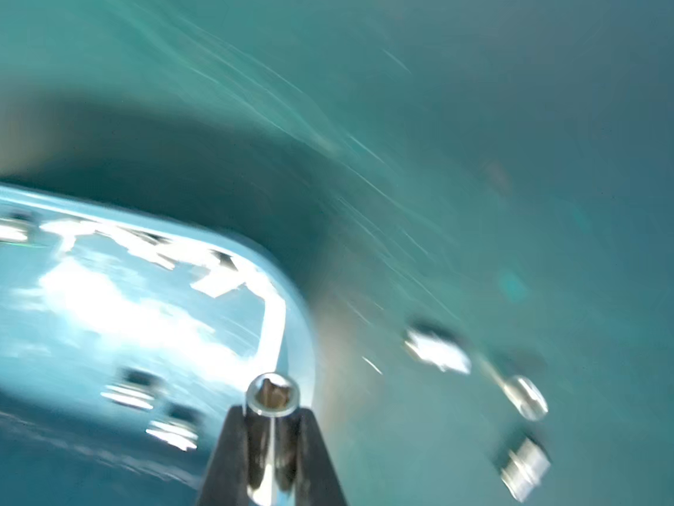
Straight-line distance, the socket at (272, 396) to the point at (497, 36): 19.8 centimetres.
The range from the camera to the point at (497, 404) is 24.5 centimetres.
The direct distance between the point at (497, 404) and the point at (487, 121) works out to 14.1 centimetres.
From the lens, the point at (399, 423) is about 24.1 centimetres away.
